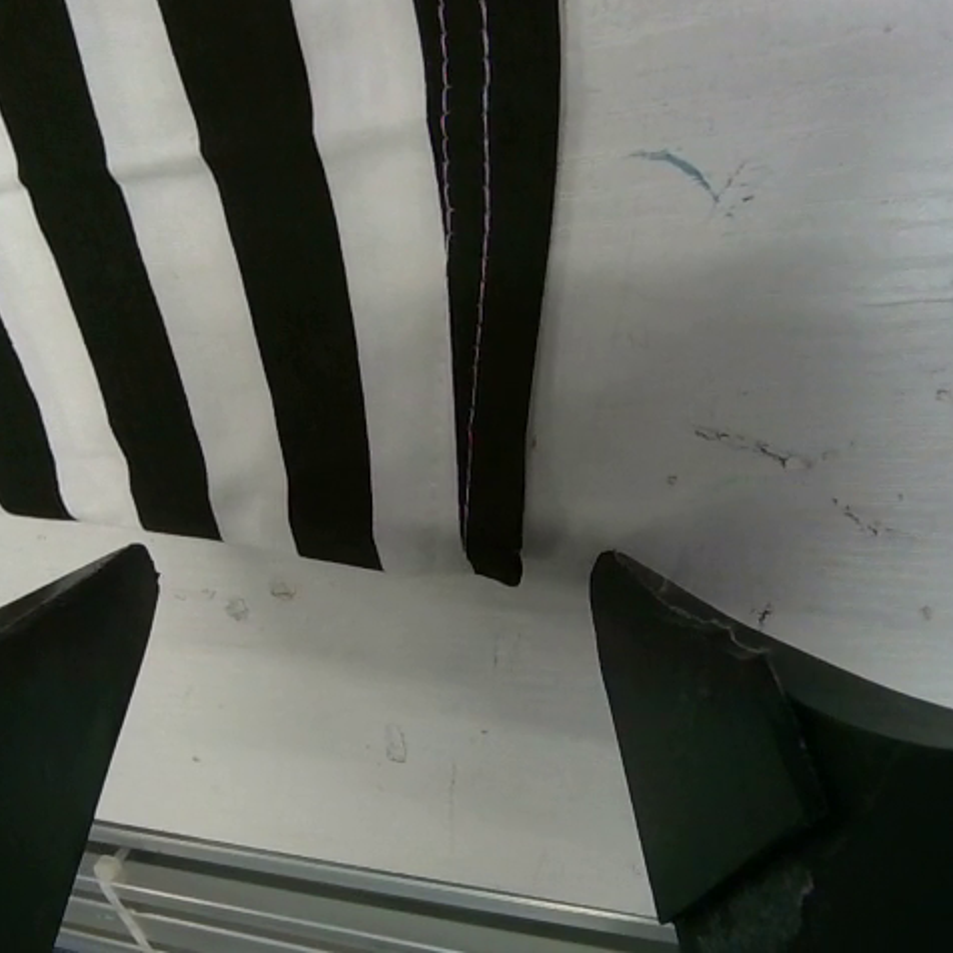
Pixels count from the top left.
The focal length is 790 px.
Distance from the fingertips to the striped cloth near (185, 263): 0.066 m.
